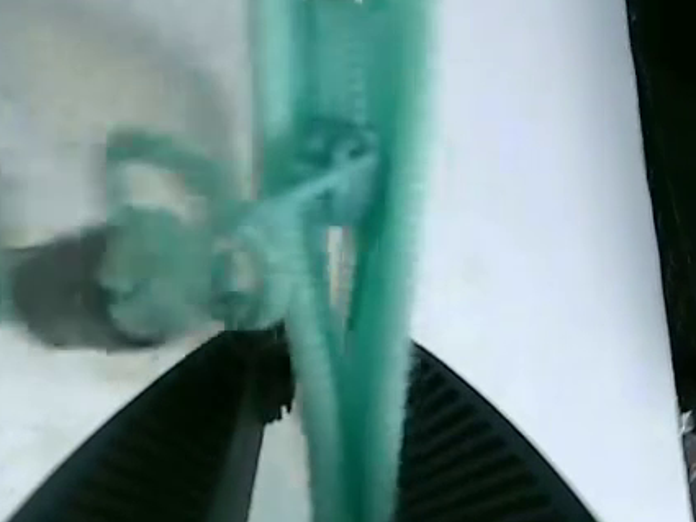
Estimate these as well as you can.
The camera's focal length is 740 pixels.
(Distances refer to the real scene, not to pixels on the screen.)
A straight line from point <403, 120> to point <619, 117> would be 41.1 cm long.
A straight line from point <423, 337> to point <569, 408> would be 12.3 cm long.
A straight line from point <508, 82> to point <69, 477> would be 36.5 cm long.
